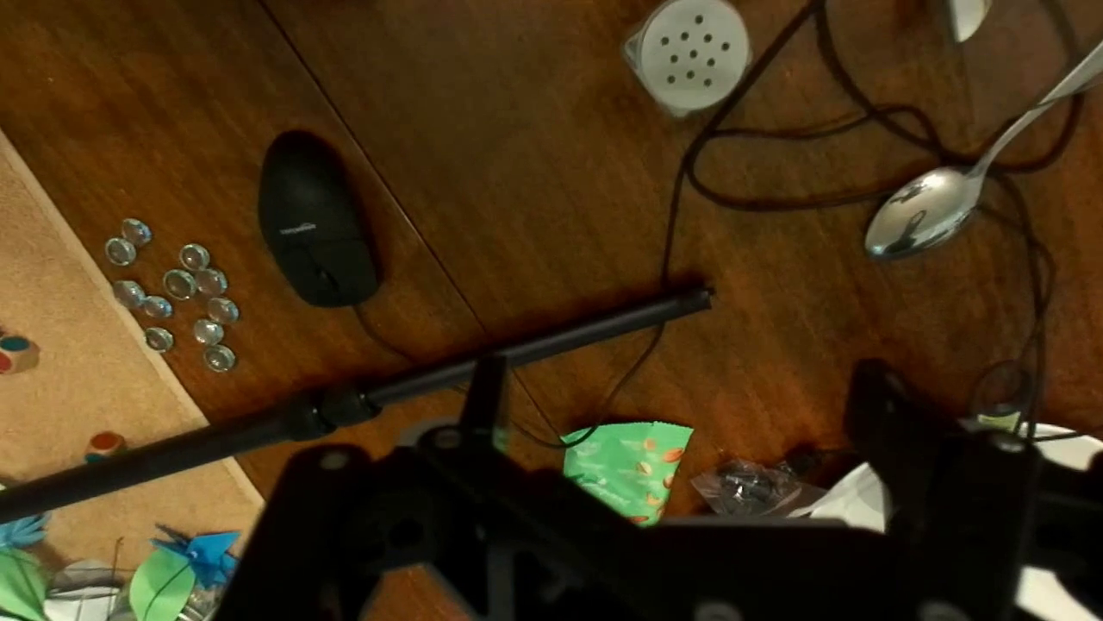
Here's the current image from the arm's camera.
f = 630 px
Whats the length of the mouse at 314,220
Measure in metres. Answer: 0.105 metres.
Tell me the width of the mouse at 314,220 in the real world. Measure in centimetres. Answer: 6.1 centimetres.
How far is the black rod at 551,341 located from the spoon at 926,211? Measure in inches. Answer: 8.6 inches.
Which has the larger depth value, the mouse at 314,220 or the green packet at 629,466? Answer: The green packet.
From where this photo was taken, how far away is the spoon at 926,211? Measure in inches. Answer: 13.5 inches.
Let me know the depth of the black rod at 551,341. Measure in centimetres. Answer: 38.3 centimetres.
